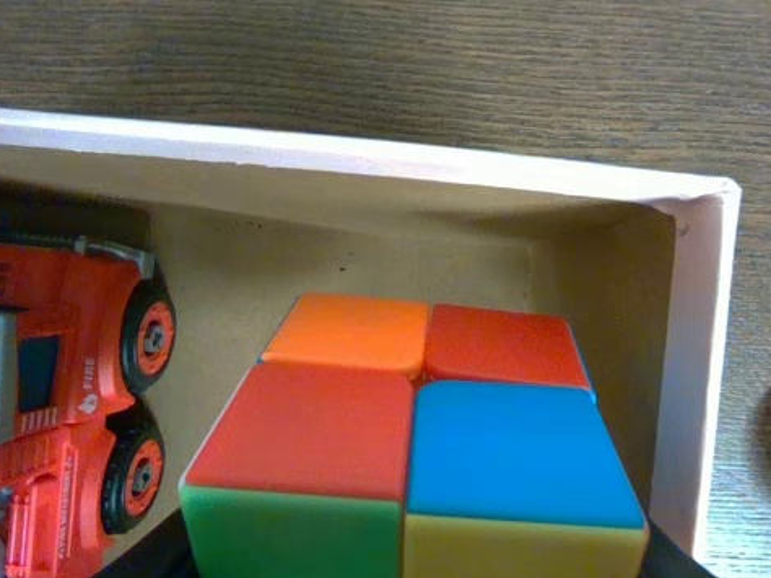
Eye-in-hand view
[INFO] the multicoloured cube at (x=322, y=507) vs the red toy truck closer to fingers: multicoloured cube
